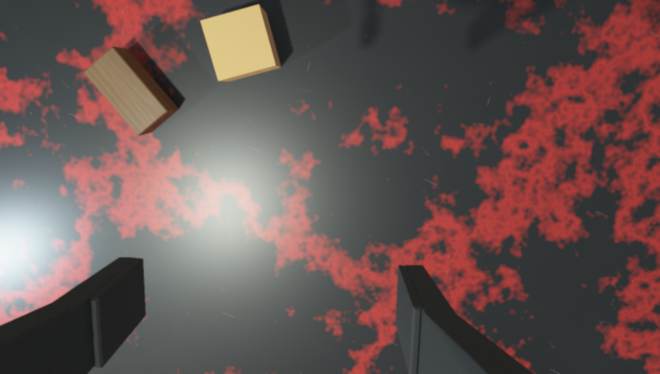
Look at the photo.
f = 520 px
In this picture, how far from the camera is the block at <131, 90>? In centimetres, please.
Approximately 39.4 centimeters.

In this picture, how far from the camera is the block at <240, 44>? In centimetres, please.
Approximately 37.6 centimeters.

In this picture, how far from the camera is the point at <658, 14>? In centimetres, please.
Approximately 41.4 centimeters.

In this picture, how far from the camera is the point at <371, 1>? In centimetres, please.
Approximately 41.2 centimeters.

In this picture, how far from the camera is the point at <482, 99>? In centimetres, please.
Approximately 42.7 centimeters.

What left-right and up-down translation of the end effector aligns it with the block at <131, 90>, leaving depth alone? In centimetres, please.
13.9 centimeters left and 5.0 centimeters up, then it's aligned.

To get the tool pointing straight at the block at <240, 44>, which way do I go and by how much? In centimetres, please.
That's 5.2 centimeters left and 8.3 centimeters up.

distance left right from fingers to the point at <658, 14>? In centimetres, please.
Around 27.6 centimeters right.

